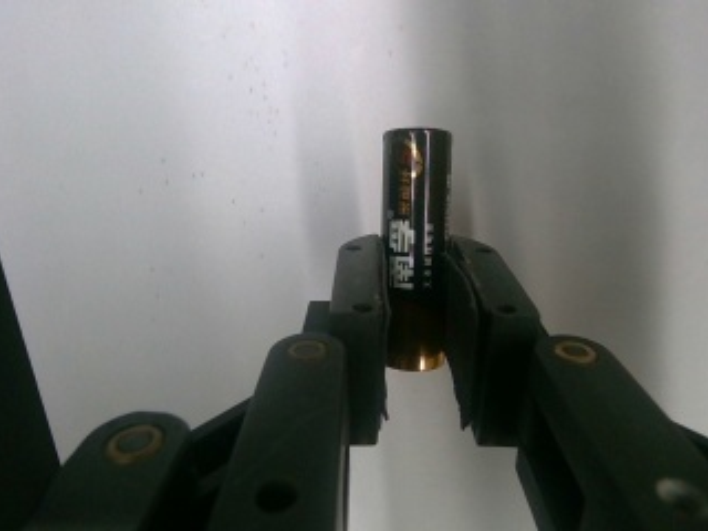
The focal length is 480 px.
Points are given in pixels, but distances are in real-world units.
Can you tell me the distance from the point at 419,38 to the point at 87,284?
11.9cm

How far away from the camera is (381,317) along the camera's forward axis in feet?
0.26

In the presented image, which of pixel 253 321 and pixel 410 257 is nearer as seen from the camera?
pixel 410 257

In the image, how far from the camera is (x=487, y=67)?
0.14 meters

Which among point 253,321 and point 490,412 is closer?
point 490,412

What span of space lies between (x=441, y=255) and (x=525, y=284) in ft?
0.20

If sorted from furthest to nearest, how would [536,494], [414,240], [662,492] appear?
[414,240] → [536,494] → [662,492]

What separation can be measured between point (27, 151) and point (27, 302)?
0.142 ft

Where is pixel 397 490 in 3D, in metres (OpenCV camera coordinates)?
(0.014, 0.074, 0.157)

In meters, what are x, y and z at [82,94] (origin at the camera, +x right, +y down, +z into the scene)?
(-0.074, -0.047, 0.135)

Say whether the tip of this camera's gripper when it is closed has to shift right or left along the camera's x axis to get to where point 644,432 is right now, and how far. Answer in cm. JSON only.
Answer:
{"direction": "right", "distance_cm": 2.0}

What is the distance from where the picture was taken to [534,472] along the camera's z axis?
0.07m

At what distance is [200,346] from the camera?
0.15 m

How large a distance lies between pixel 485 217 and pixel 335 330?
8.0 cm

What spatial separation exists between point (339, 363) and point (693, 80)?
140 millimetres

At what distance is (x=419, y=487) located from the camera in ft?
0.52

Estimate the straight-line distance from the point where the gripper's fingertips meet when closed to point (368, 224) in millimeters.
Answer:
37

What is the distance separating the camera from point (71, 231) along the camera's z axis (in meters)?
0.14

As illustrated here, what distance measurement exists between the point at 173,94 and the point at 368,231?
66 millimetres

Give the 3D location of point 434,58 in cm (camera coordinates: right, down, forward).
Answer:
(2.3, -5.8, 13.4)

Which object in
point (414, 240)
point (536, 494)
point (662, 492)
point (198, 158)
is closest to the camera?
point (662, 492)

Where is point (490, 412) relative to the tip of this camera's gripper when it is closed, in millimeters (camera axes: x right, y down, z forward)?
(8, 18, -34)

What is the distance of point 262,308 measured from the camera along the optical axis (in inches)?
5.74

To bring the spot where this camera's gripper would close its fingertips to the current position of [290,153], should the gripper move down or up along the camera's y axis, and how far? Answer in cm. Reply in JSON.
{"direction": "up", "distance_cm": 3.8}

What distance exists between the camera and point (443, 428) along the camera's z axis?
15.4cm

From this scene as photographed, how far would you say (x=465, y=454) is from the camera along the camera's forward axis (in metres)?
0.15

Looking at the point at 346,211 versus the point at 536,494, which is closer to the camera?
the point at 536,494
